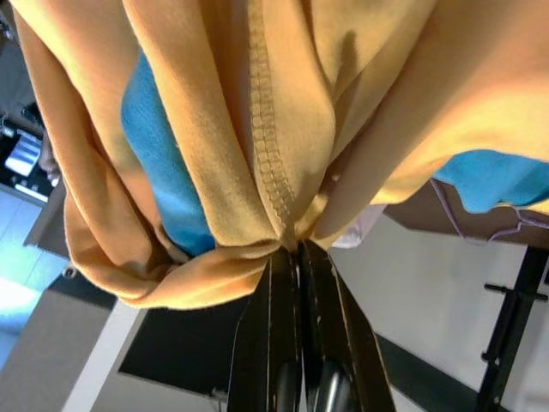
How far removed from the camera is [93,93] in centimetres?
8.8

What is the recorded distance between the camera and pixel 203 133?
74 mm

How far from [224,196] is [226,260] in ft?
0.094

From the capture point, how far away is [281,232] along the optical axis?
0.093 metres

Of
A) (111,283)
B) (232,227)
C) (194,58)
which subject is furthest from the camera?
(111,283)

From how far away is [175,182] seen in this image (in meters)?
0.098

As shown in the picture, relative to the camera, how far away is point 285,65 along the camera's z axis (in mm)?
71

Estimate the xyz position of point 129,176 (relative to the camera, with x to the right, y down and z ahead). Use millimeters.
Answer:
(-47, -9, 111)

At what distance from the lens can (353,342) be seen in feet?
0.230

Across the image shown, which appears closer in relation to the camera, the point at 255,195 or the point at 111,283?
the point at 255,195

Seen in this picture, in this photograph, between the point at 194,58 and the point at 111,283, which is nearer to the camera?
the point at 194,58

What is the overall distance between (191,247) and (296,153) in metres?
0.060

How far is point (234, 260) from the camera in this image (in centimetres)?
10.7

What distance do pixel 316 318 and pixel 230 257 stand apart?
1.60 inches

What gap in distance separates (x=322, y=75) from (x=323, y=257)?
0.042m

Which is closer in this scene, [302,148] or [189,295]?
[302,148]

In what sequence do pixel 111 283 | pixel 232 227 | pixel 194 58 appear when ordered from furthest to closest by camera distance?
pixel 111 283, pixel 232 227, pixel 194 58

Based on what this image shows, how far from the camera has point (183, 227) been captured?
0.380 feet

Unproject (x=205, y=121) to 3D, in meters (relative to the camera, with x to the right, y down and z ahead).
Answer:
(-0.015, -0.017, 0.072)

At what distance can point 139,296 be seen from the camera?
12.5 centimetres

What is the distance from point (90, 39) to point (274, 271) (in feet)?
0.226

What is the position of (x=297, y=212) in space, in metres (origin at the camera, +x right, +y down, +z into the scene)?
(0.006, 0.002, 0.094)

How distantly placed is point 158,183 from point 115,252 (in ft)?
0.141
